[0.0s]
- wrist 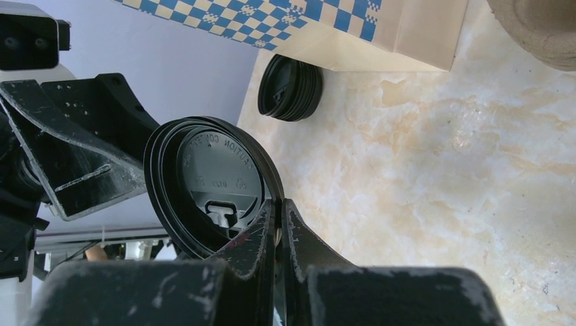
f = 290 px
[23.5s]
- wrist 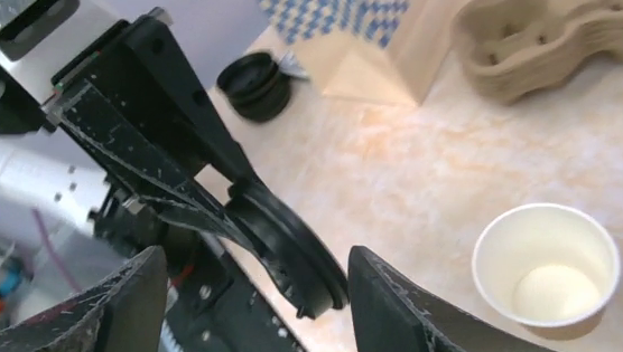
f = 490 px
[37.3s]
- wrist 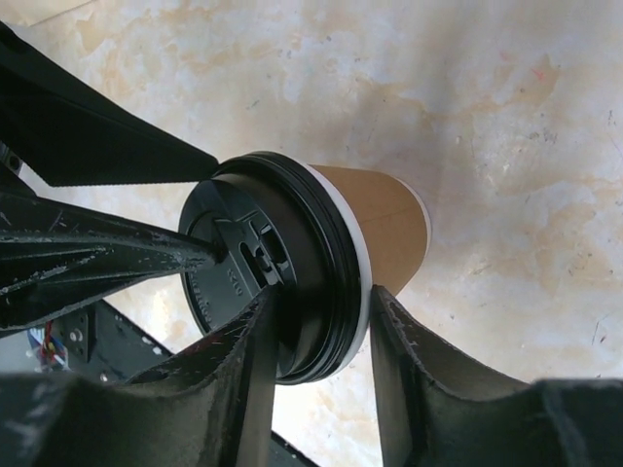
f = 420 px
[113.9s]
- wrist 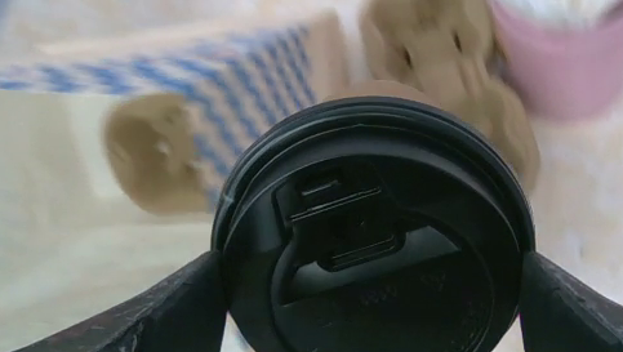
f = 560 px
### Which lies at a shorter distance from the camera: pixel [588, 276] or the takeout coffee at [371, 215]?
The takeout coffee at [371, 215]

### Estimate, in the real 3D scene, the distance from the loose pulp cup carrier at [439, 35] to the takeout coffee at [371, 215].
Approximately 38.8cm

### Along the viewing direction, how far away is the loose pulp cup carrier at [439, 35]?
Approximately 48.4cm

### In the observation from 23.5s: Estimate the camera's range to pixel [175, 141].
Approximately 27.0cm

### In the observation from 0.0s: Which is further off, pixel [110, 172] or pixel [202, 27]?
Pixel [202, 27]

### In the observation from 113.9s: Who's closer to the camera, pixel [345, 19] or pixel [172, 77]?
Pixel [172, 77]

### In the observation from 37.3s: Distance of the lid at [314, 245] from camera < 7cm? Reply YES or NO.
NO

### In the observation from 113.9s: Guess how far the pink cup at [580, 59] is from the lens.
Approximately 34.8cm

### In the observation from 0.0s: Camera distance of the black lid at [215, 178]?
Approximately 17.2cm

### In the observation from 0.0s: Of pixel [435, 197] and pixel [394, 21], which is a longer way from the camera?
Pixel [435, 197]

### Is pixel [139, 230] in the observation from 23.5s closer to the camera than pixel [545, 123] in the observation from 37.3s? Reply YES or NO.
NO

